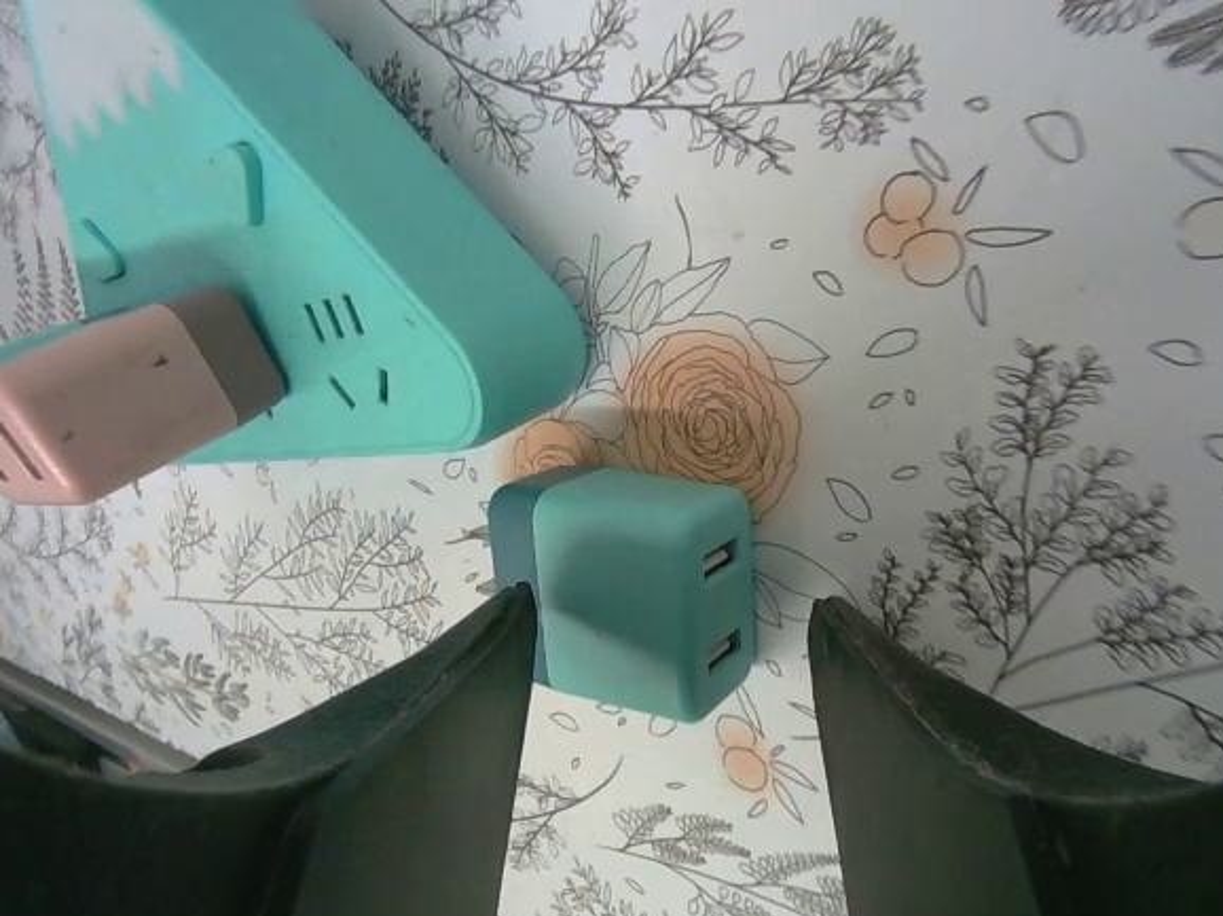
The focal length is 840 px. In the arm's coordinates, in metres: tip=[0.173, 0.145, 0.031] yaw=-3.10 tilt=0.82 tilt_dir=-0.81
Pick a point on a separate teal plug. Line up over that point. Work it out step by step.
Separate teal plug: at (629, 591)
Where the gripper would land: (671, 611)
Offset right in the image: about -0.005 m
Offset up in the image: about 0.005 m
Image right, in the arm's axes = (cos(yaw), sin(yaw)) = (cos(-3.10), sin(-3.10)) = (-0.999, -0.042)
Image up, in the arm's axes = (-sin(yaw), cos(yaw)) = (0.042, -0.999)
Move = offset right * image right + offset up * image up = -0.005 * (-0.999, -0.042) + 0.005 * (0.042, -0.999) = (0.005, -0.005) m
Target = tip + move = (0.173, 0.145) + (0.005, -0.005) = (0.178, 0.140) m
Distance to move = sqrt(0.005^2 + (-0.005)^2) = 0.007 m
Lined up to begin with (within 0.02 m)? 0.007 < 0.02, so yes
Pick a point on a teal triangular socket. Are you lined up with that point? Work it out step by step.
Teal triangular socket: at (320, 191)
Where the gripper would land: (671, 611)
Offset right in the image: about -0.060 m
Offset up in the image: about 0.072 m
Image right, in the arm's axes = (cos(yaw), sin(yaw)) = (cos(-3.10), sin(-3.10)) = (-0.999, -0.042)
Image up, in the arm's axes = (-sin(yaw), cos(yaw)) = (0.042, -0.999)
Move = offset right * image right + offset up * image up = -0.060 * (-0.999, -0.042) + 0.072 * (0.042, -0.999) = (0.063, -0.069) m
Target = tip + move = (0.173, 0.145) + (0.063, -0.069) = (0.236, 0.076) m
Distance to move = sqrt(0.063^2 + (-0.069)^2) = 0.093 m
Lined up (within 0.02 m)? 0.093 >= 0.02, so no
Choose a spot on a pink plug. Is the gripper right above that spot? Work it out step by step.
Pink plug: at (96, 415)
Where the gripper would land: (671, 611)
Offset right in the image: about -0.085 m
Offset up in the image: about 0.035 m
Image right, in the arm's axes = (cos(yaw), sin(yaw)) = (cos(-3.10), sin(-3.10)) = (-0.999, -0.042)
Image up, in the arm's axes = (-sin(yaw), cos(yaw)) = (0.042, -0.999)
Move = offset right * image right + offset up * image up = -0.085 * (-0.999, -0.042) + 0.035 * (0.042, -0.999) = (0.086, -0.031) m
Target = tip + move = (0.173, 0.145) + (0.086, -0.031) = (0.259, 0.114) m
Distance to move = sqrt(0.086^2 + (-0.031)^2) = 0.091 m
Lined up (within 0.02 m)? 0.091 >= 0.02, so no
